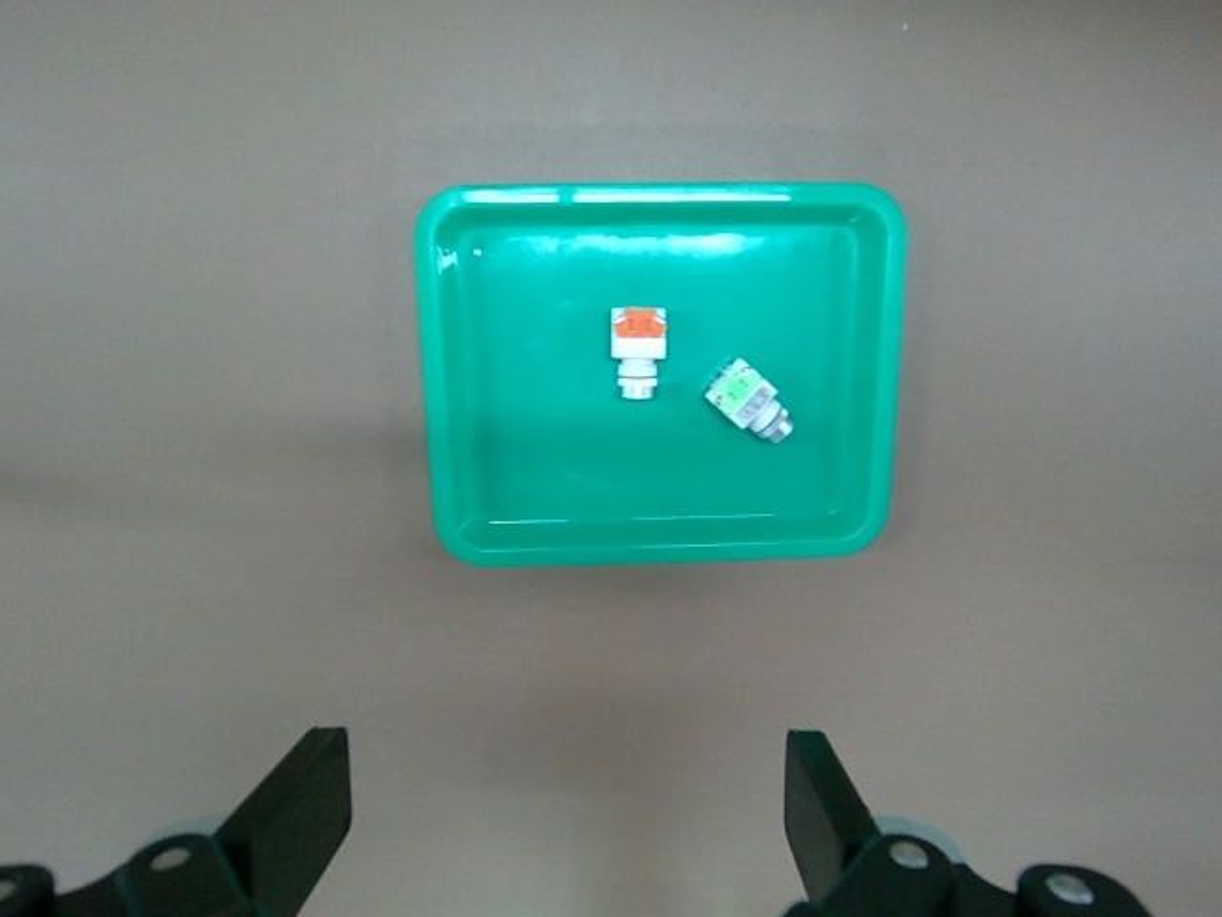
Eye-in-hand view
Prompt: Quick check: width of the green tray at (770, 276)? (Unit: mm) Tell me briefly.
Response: The estimated width of the green tray at (770, 276) is 331 millimeters.

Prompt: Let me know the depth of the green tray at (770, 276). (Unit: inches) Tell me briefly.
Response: The camera sees the green tray at (770, 276) at a depth of 20.9 inches.

